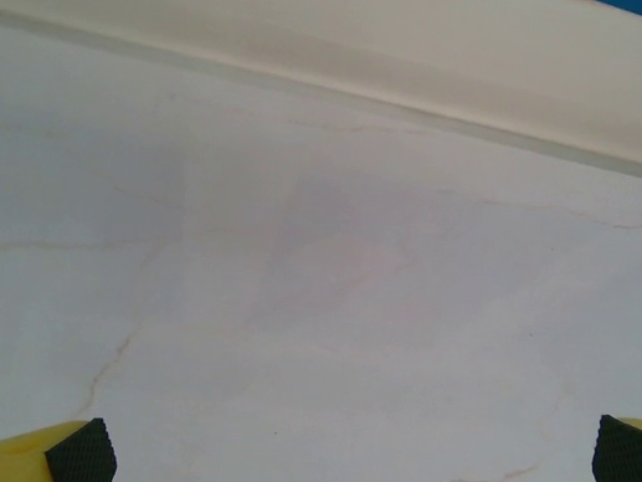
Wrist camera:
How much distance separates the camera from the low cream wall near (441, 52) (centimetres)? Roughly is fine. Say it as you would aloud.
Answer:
Forty centimetres
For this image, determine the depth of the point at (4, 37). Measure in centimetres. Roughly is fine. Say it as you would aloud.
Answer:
Thirty-seven centimetres
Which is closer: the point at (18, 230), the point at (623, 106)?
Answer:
The point at (18, 230)
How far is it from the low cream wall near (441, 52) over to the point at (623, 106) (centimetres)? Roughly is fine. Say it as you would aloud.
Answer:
Nineteen centimetres
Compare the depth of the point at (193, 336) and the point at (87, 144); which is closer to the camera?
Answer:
The point at (193, 336)
